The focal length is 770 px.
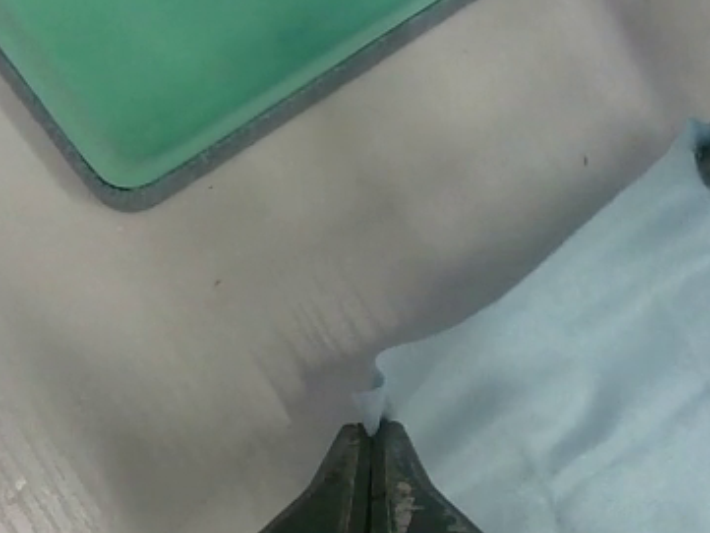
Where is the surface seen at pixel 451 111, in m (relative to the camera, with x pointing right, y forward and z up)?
(0.022, 0.179, 0.035)

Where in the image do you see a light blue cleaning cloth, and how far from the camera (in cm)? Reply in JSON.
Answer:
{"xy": [648, 423], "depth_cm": 17.7}

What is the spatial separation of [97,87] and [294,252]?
0.051 m

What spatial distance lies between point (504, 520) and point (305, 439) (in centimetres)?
4.8

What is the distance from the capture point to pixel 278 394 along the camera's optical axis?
15.8cm

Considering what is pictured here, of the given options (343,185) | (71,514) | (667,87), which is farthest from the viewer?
(667,87)

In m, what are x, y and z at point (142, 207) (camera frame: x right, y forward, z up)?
(-0.042, 0.157, 0.011)

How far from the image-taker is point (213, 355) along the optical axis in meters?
0.157

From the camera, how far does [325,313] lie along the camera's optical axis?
0.164 metres

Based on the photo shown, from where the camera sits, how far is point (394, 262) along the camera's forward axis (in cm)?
16.9

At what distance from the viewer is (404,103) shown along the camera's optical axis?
0.580 feet

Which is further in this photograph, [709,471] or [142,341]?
[709,471]

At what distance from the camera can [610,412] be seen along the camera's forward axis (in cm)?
17.5

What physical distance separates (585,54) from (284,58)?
7.4cm

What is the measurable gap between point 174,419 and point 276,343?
26mm

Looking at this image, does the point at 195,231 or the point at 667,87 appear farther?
the point at 667,87

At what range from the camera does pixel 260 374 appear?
0.158m

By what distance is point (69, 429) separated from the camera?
14.8 cm
